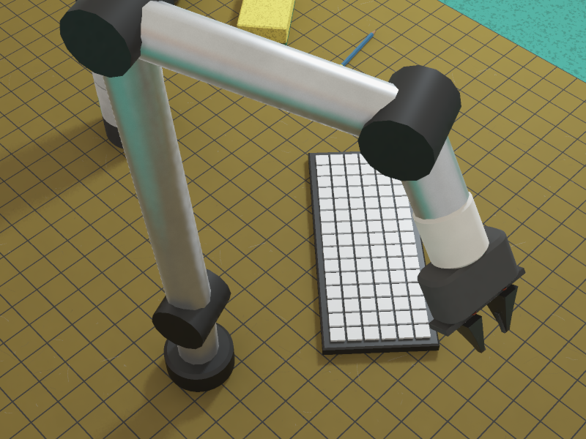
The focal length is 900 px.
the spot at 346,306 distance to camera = 1030 millimetres
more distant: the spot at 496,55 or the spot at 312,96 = the spot at 496,55
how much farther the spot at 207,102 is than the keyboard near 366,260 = 197 millimetres
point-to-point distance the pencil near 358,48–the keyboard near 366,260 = 397 millimetres
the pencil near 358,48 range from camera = 1332 millimetres
